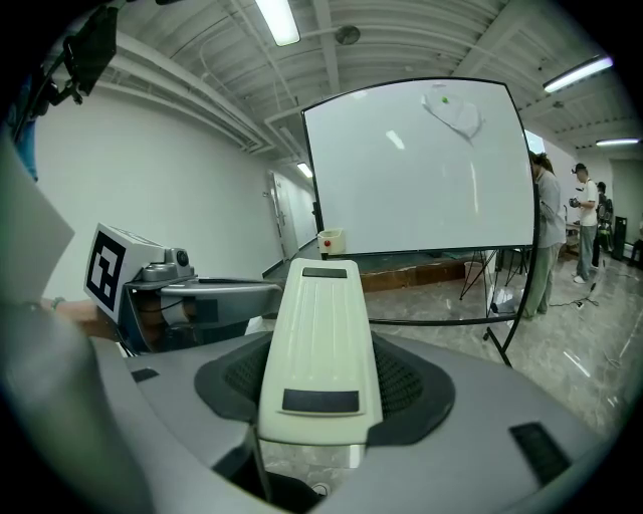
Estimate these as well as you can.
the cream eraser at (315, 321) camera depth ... 93 mm
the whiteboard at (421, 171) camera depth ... 569 mm
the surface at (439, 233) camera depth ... 610 mm
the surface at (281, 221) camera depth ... 3191 mm
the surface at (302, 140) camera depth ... 2668 mm
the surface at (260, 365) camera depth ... 82 mm
